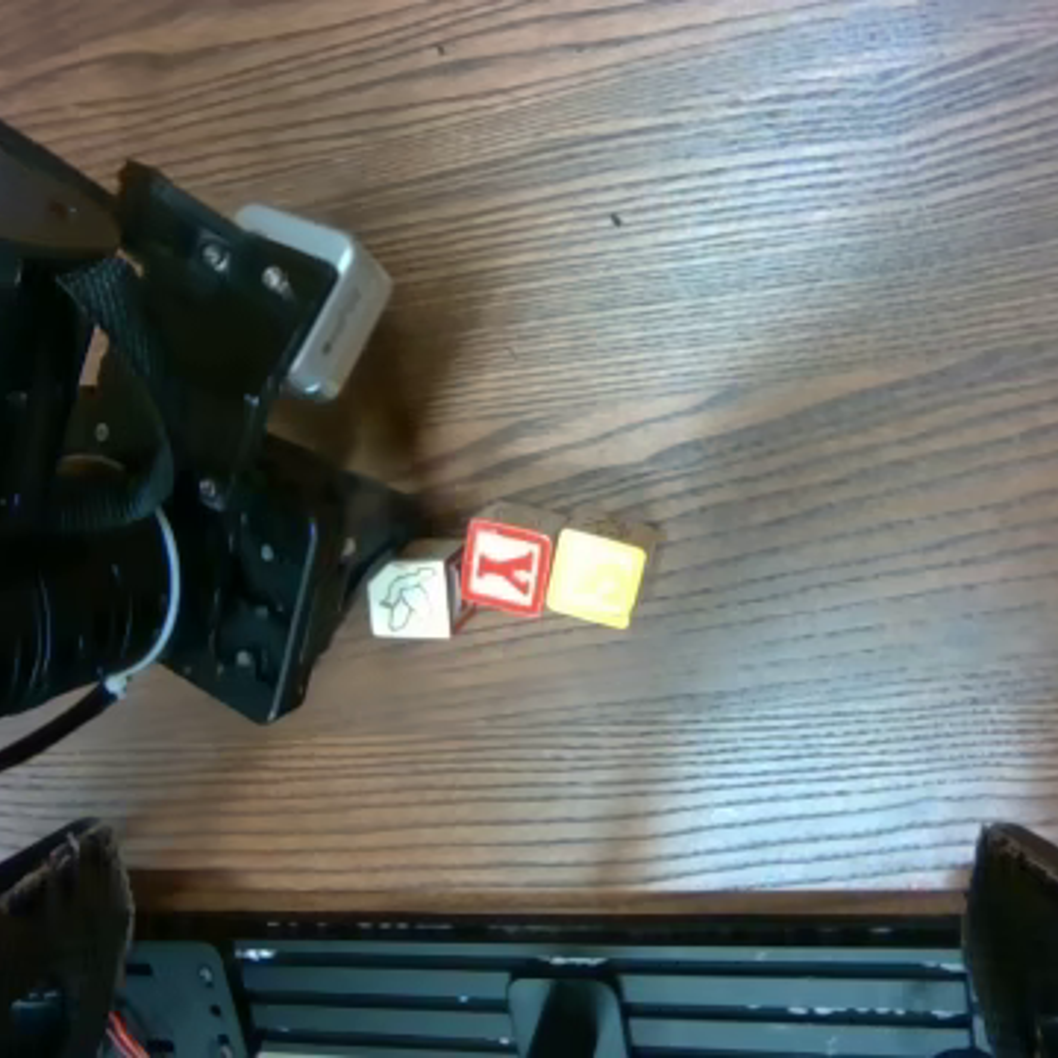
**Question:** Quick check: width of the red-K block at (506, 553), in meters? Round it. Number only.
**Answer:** 0.03

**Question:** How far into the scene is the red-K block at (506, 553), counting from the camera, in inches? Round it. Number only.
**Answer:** 13

